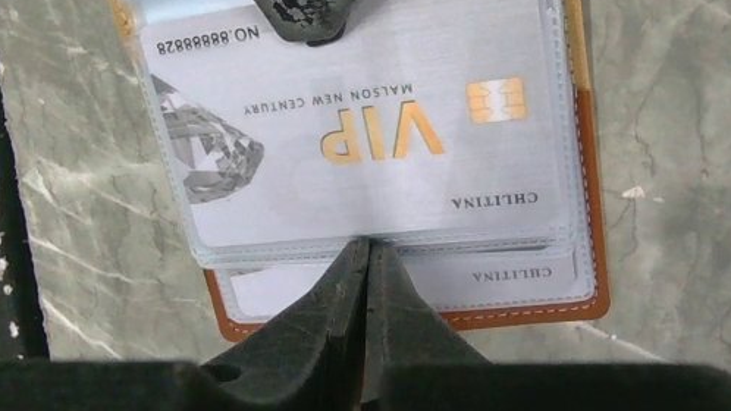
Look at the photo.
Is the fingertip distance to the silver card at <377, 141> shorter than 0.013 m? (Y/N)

N

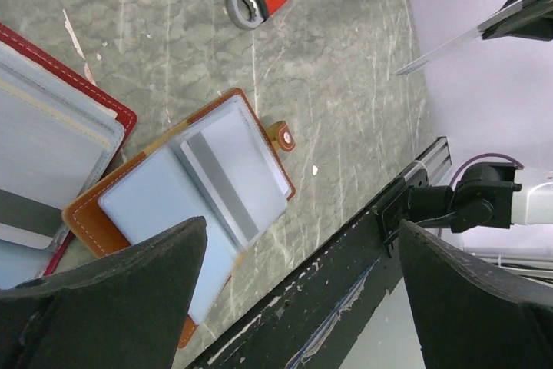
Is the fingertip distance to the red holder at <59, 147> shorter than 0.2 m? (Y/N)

Y

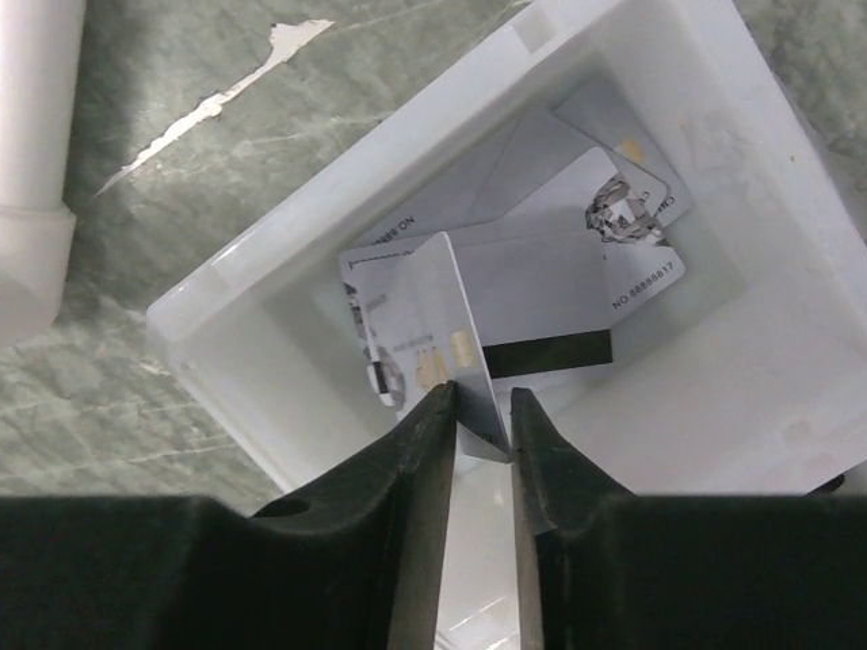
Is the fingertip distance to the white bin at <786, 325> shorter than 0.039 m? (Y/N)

N

